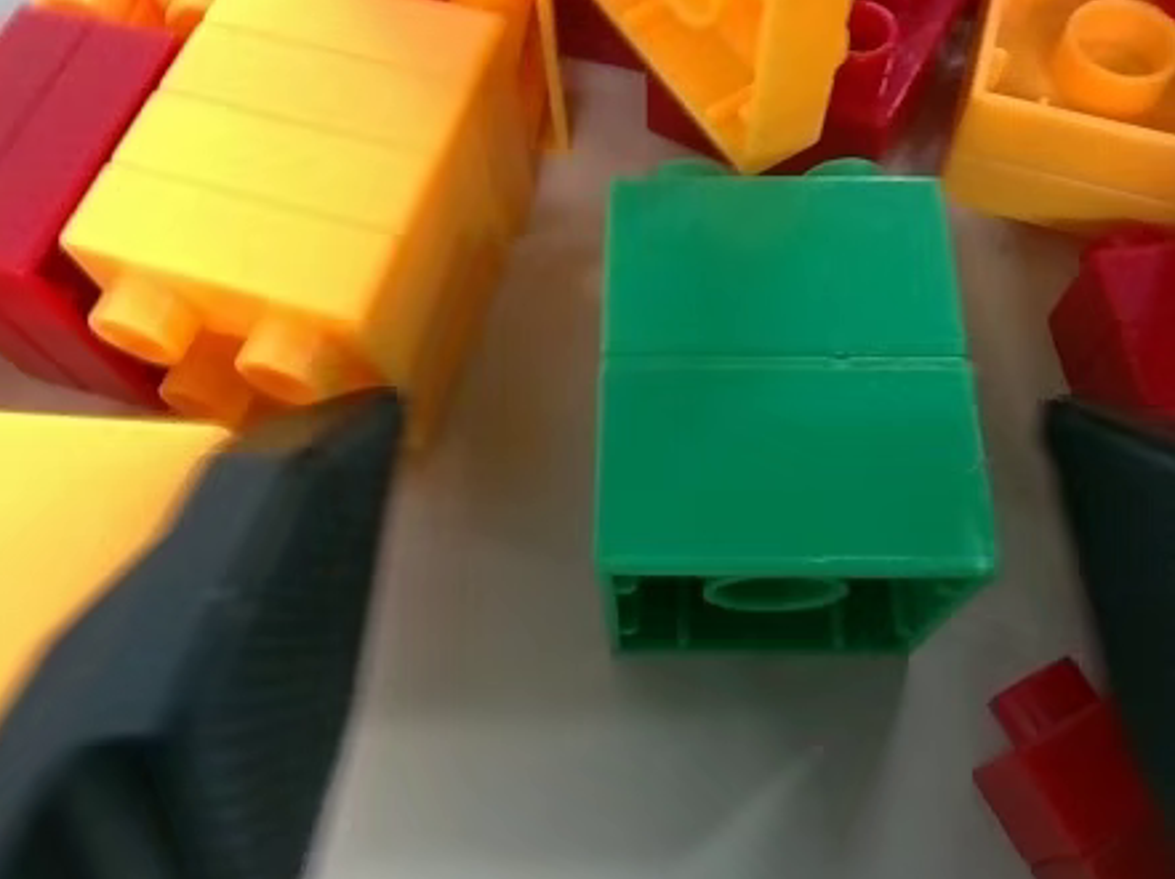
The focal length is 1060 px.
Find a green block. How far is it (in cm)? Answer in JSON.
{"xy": [792, 502], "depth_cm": 8.6}
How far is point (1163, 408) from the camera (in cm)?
10.2
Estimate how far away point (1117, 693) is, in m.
0.086
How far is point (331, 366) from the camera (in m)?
0.096
